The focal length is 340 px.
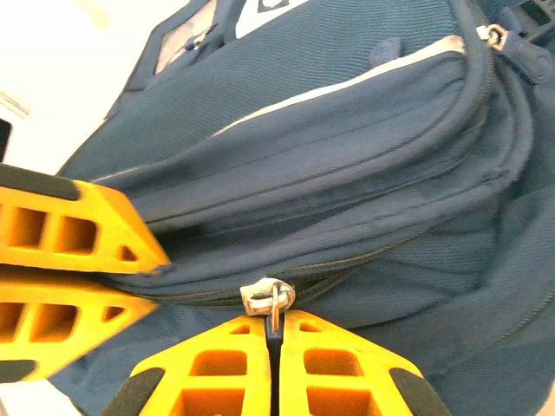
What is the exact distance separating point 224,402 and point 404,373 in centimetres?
3.3

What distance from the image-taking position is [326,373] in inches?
2.92

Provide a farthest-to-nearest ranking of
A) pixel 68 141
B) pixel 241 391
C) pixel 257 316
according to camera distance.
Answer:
pixel 68 141 → pixel 257 316 → pixel 241 391

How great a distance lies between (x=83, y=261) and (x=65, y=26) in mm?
659

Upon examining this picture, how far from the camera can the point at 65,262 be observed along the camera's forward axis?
9.1 centimetres

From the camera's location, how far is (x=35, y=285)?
0.294ft

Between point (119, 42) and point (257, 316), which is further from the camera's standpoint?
point (119, 42)

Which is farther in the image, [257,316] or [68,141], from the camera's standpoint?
[68,141]

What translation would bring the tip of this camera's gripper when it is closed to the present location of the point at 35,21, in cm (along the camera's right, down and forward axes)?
(-39.7, -33.8, 45.1)

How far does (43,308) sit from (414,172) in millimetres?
115

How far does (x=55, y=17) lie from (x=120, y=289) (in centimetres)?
65.7

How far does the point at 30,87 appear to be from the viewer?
56.7cm

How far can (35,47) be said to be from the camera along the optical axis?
1.821 ft

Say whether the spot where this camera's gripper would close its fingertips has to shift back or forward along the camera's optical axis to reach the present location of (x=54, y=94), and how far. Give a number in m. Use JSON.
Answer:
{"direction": "forward", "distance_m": 0.477}

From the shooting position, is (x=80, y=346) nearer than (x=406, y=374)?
No

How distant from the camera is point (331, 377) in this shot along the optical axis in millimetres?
61

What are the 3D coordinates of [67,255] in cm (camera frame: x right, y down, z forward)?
(-5.8, 1.3, 9.2)

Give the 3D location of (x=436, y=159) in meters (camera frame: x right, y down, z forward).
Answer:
(0.048, -0.015, 0.103)

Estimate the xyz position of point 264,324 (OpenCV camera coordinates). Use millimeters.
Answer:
(-4, 29, 83)

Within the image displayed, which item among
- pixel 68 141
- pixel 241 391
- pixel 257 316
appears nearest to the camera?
pixel 241 391

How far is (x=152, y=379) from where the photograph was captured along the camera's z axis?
6.0 cm

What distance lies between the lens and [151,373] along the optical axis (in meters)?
0.062

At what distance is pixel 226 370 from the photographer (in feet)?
0.242

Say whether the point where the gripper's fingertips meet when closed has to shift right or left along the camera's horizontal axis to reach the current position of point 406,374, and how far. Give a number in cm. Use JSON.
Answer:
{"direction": "right", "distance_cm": 2.2}

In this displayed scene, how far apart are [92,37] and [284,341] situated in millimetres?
719

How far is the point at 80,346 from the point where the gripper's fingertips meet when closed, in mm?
59

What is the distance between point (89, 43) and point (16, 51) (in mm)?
114
